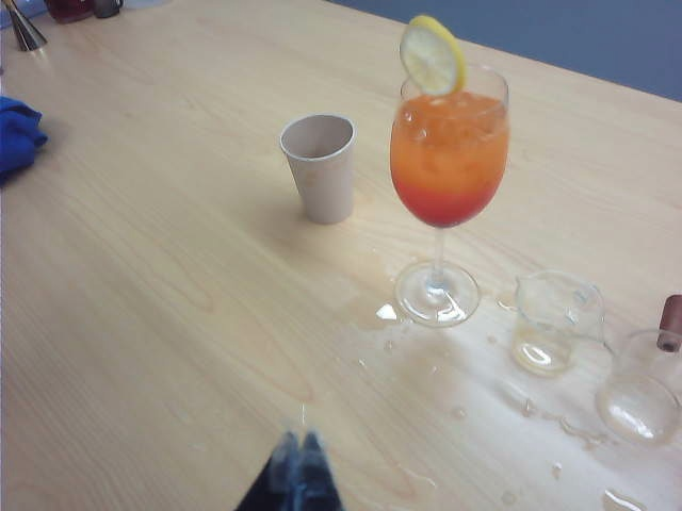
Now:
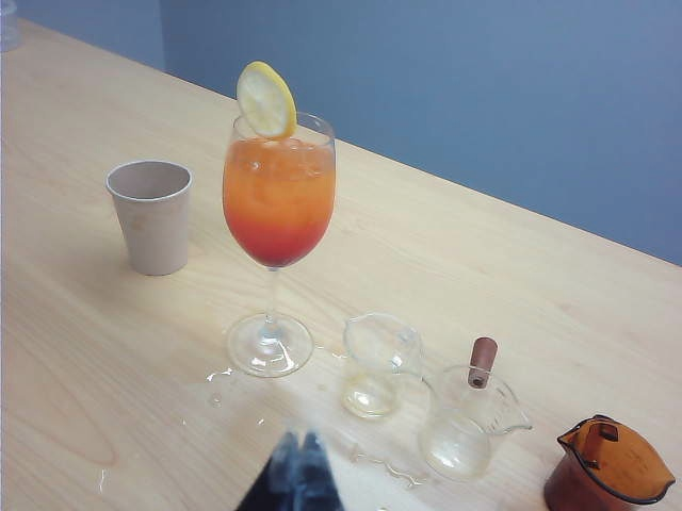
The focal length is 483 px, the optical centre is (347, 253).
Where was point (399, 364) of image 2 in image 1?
[575, 321]
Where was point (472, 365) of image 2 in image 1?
[662, 329]
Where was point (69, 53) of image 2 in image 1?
out of view
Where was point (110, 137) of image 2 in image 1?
[274, 82]
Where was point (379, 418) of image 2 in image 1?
[553, 375]
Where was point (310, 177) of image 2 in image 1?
[483, 143]
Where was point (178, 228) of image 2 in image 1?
[345, 181]
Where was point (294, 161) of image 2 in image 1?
[465, 127]
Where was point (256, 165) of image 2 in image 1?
[424, 133]
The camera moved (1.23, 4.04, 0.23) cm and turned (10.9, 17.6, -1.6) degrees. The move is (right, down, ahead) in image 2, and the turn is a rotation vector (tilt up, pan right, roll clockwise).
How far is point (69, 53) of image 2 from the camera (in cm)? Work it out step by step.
Match in image 1: out of view, so can't triangulate
Depth by eye ≈ 97.3 cm
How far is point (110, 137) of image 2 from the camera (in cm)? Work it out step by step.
Match in image 1: (274, 82)
Lens distortion: small
Corrected for the turn = (274, 82) rotated by (-10.9, -17.6, 1.6) degrees = (121, 165)
Shift in y = 165 - 137 = 28 px
Pixels from centre = 165 - 253 = -88 px
Depth = (focal length × move down - pixels from centre × move ahead) / shift = (483 × 4.04 - (-88) × 0.23) / 28 = (1951.32 - (-20.24)) / 28 = 1971.56 / 28 = 70.4 cm
